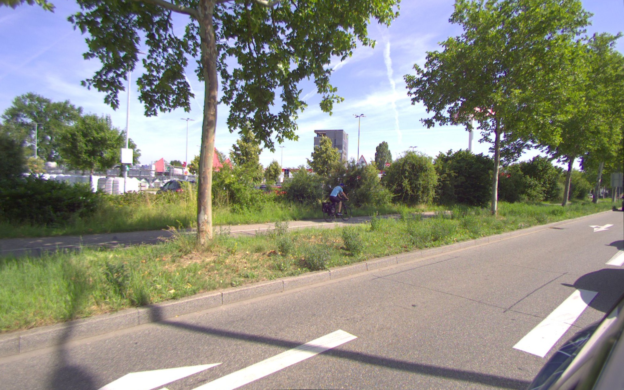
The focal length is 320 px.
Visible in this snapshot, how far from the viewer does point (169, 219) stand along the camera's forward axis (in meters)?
11.9

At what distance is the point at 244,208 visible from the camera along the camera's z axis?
47.6ft

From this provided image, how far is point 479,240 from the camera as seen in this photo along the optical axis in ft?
31.3

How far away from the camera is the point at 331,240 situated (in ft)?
27.2

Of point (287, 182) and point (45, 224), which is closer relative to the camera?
point (45, 224)

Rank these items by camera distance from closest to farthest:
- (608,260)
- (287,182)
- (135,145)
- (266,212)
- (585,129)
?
(608,260), (266,212), (287,182), (585,129), (135,145)

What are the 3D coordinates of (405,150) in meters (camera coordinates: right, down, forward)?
(6.91, -2.74, 22.86)

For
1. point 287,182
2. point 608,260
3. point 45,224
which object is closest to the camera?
point 608,260

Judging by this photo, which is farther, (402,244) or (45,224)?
(45,224)

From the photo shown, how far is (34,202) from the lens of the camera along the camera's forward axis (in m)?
9.98

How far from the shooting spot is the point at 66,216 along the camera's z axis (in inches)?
423

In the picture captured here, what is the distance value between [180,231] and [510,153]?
97.2ft

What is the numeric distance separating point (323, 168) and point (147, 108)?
20.0 m

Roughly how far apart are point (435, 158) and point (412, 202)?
499cm

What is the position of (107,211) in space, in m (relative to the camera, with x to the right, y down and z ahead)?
(-7.27, 0.72, 11.68)

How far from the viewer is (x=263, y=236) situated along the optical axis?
8558 mm

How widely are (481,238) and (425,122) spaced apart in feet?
28.0

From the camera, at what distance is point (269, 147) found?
8.90 meters

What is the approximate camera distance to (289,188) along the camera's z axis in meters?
17.3

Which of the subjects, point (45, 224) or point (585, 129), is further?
point (585, 129)

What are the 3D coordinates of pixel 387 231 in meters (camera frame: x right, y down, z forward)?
(2.37, 1.16, 9.65)

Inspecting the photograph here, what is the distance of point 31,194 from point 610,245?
1733 centimetres

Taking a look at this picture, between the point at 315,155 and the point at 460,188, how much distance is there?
43.7 feet
